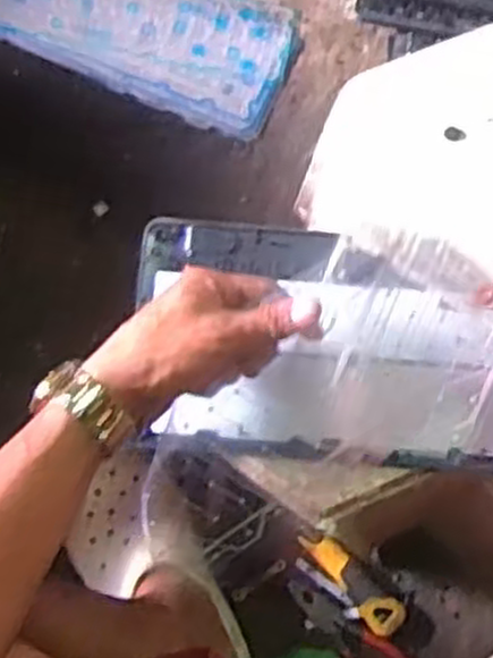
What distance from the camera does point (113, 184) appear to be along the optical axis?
2.902 ft

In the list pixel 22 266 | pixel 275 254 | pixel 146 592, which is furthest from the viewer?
pixel 22 266

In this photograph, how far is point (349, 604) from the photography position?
0.801 m

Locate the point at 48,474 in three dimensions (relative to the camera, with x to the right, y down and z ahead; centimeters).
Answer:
(-10.3, 7.6, 47.4)

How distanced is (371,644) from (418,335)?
389mm

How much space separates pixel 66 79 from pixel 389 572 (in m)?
0.573

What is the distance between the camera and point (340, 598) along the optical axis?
801mm

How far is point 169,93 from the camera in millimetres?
892

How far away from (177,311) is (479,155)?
0.272m

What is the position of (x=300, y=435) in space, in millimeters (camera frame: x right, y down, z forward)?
(37, 71, 596)

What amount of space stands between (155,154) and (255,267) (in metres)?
0.305

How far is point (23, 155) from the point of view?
34.87 inches

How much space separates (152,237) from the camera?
623mm

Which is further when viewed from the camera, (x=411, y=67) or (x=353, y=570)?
(x=353, y=570)

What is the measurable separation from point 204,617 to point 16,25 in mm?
603

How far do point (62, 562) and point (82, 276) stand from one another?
0.900ft

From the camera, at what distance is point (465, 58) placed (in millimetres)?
657

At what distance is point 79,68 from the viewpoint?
2.947 ft

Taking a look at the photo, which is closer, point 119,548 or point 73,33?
point 119,548

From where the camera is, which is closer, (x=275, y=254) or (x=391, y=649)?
(x=275, y=254)

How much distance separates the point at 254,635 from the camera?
0.787 meters

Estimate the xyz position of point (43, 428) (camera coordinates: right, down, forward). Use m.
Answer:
(-0.107, 0.052, 0.480)

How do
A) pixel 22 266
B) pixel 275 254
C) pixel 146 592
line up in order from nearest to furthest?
pixel 275 254 < pixel 146 592 < pixel 22 266
